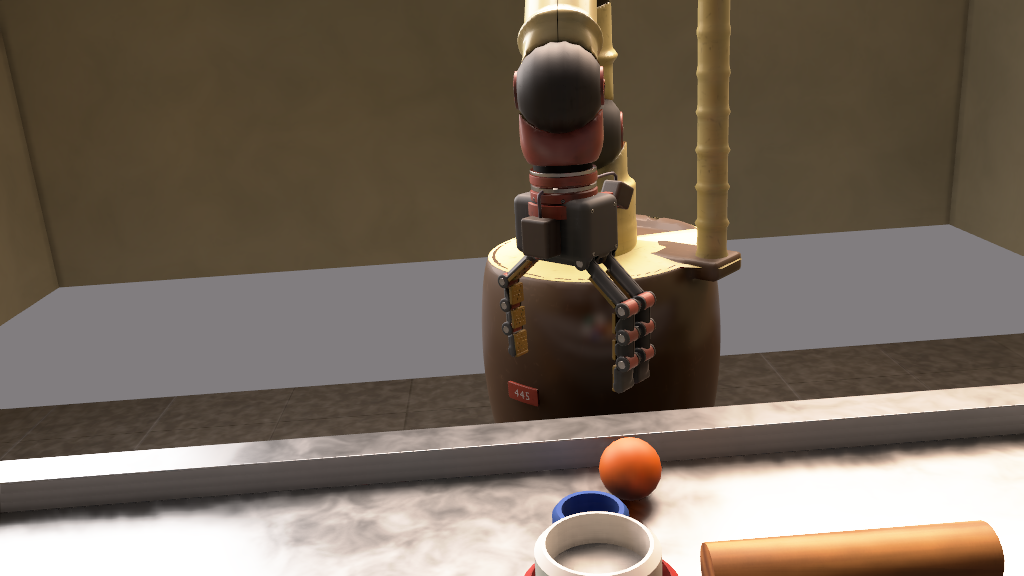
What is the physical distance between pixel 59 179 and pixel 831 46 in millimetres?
4250

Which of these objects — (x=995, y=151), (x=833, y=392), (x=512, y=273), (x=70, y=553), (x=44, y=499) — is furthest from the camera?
(x=995, y=151)

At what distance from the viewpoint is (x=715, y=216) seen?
1269 millimetres

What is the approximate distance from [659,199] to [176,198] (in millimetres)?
2683

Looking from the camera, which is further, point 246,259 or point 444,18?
point 246,259

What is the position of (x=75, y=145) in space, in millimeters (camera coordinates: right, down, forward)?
(-2348, -767, 4698)

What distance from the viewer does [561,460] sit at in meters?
1.050

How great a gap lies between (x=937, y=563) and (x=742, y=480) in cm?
25.6

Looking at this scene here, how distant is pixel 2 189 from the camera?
4417mm

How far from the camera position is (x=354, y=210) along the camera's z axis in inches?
191.82

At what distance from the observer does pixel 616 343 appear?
2.633ft

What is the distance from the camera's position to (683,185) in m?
4.916

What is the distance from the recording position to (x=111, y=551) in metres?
0.945

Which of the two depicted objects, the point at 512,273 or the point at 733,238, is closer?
the point at 512,273

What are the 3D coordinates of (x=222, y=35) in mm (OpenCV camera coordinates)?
(-1514, -1320, 4567)

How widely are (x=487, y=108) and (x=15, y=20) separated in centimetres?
247.0

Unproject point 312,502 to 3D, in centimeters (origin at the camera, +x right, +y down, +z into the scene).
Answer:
(-23.2, 25.0, 101.7)

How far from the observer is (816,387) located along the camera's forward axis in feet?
10.036

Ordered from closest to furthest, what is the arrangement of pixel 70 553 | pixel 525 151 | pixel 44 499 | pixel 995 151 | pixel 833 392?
pixel 525 151
pixel 70 553
pixel 44 499
pixel 833 392
pixel 995 151

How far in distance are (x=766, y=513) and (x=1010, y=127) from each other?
426.3 centimetres

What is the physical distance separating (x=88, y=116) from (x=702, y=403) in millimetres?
4302

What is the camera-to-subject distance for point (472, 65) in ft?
15.322

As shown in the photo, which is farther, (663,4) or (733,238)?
(733,238)
